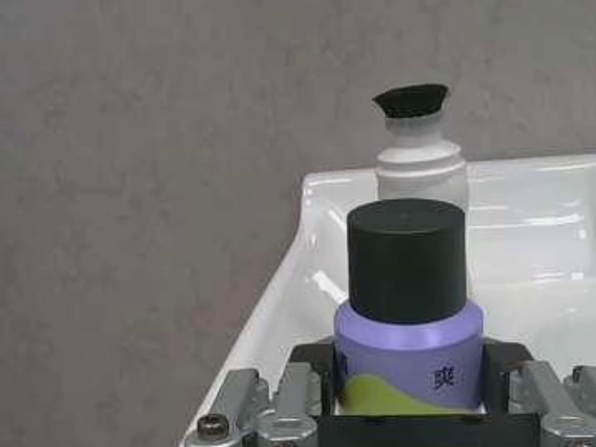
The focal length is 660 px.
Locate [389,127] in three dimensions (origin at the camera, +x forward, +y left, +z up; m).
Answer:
(0.280, -0.040, 0.042)

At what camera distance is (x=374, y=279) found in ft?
0.606

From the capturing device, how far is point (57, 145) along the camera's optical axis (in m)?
0.550

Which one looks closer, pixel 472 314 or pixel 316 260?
pixel 472 314

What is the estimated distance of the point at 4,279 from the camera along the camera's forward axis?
1.951 ft

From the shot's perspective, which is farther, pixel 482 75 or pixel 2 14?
pixel 2 14

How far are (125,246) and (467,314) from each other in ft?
1.395

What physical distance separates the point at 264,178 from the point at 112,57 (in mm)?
150

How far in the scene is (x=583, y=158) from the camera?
0.467 metres

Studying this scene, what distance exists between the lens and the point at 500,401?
0.180 meters

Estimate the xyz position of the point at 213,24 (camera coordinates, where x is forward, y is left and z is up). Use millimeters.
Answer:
(500, 63, 152)

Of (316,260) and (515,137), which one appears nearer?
(316,260)

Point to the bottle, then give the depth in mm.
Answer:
[405,339], 181 mm

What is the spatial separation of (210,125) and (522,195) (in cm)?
24.8

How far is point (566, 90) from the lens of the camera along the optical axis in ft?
1.546

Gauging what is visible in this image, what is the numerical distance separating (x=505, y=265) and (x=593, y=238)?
2.81 inches

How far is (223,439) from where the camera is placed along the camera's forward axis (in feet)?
0.439

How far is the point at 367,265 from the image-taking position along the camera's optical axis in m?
0.186
